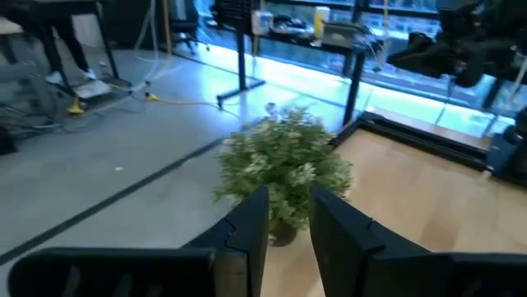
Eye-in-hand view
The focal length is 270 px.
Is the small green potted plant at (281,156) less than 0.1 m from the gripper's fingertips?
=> no
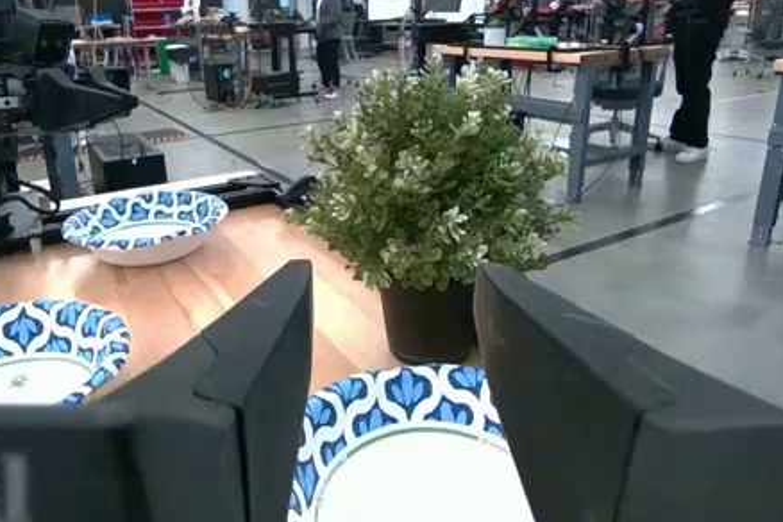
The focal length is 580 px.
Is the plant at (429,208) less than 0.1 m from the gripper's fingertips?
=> no
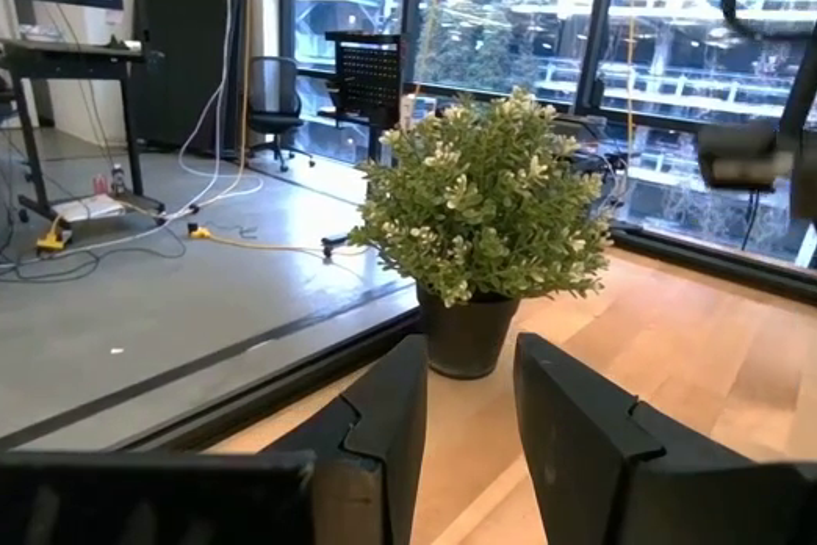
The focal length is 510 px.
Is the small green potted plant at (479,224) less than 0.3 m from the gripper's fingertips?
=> yes
